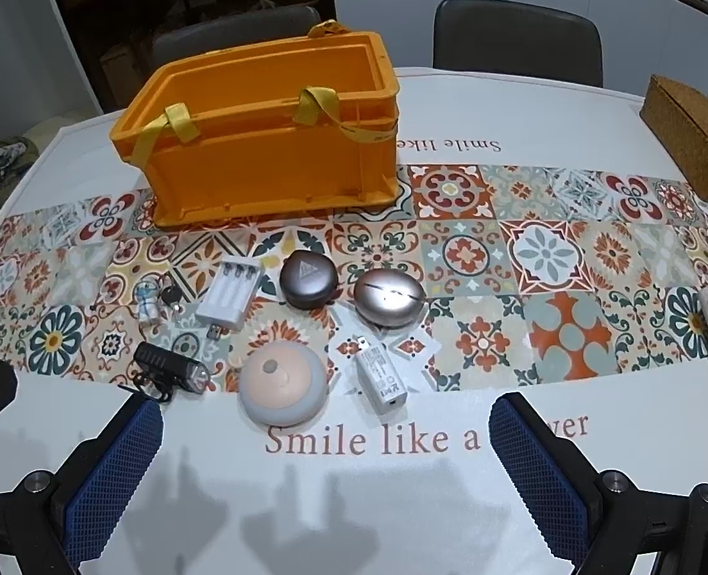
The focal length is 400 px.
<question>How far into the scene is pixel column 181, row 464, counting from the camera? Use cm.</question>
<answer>Somewhere near 28.7 centimeters.</answer>
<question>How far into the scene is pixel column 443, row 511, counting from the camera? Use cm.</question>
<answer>26.1 centimeters.</answer>
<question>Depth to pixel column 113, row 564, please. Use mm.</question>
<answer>I'd say 230 millimeters.</answer>
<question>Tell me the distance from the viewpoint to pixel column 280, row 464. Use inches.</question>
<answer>That's 11.3 inches.</answer>
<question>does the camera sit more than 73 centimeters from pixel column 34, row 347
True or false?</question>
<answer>False.</answer>
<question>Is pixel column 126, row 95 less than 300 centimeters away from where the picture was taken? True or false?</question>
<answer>True.</answer>
